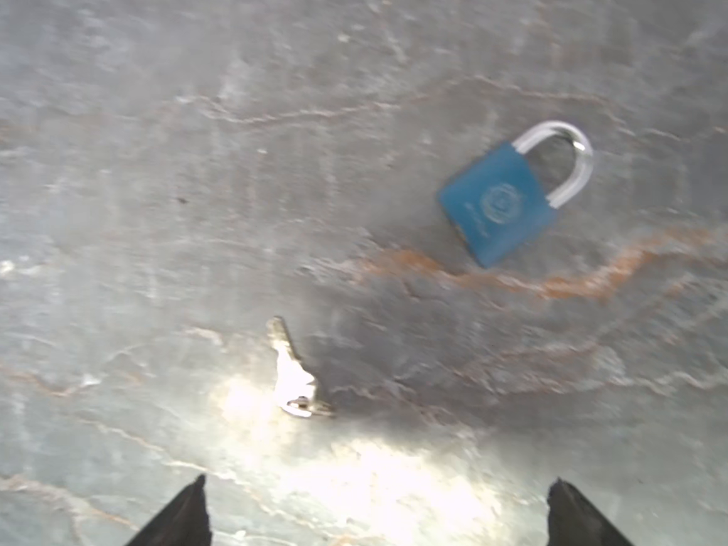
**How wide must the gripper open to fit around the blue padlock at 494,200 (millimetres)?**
25 mm

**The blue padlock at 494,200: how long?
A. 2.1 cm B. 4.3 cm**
B

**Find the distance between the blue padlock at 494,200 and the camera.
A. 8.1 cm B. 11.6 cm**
B

